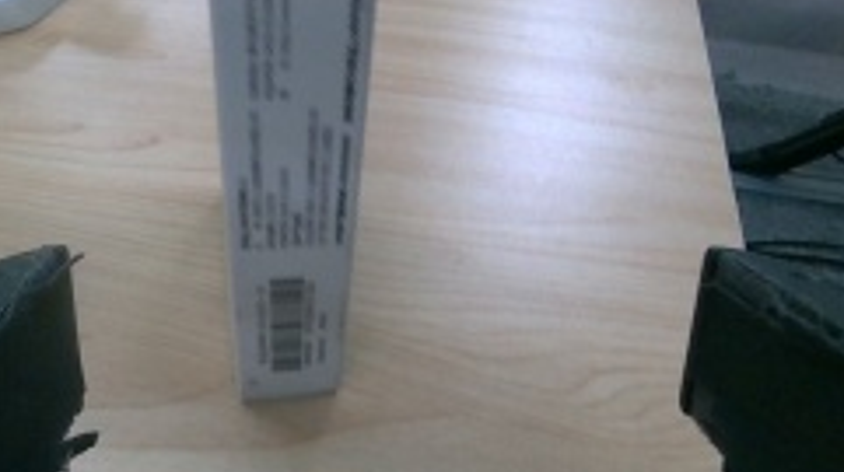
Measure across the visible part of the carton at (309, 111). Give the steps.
Physical size ≈ 2.8 cm
Endpoints: (218, 111), (365, 111)
Size in the image = 365 - 218 = 147 px
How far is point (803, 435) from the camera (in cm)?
7.5
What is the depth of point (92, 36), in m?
0.351
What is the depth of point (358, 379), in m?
0.217
